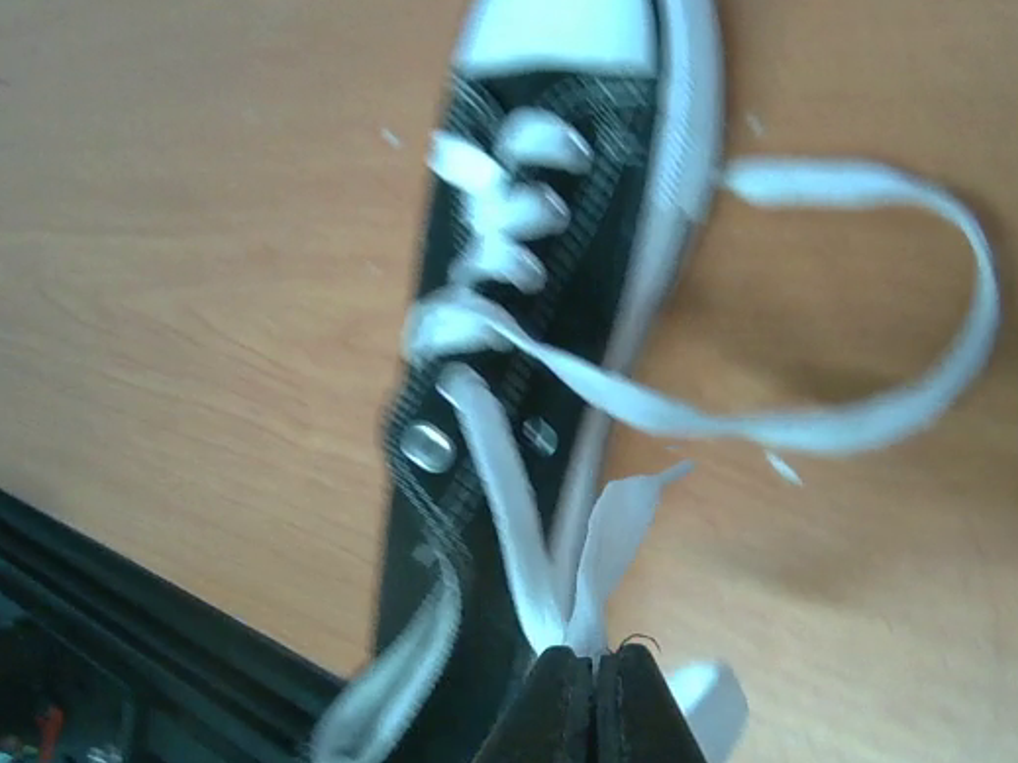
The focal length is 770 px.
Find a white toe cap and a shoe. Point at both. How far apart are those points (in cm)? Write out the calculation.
White toe cap: pixel (556, 6), depth ≈ 19.8 cm
Shoe: pixel (577, 173), depth ≈ 19.4 cm
Difference in the image plane ≈ 4.5 cm
Depth difference = 19.8 - 19.4 = 0.4 cm
Distance = √(difference in the image plane² + depth difference²) = √(4.5² + 0.4²) = 4.5 cm
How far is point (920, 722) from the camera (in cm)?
18.5
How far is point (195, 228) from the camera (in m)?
0.36
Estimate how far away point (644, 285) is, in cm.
20.7
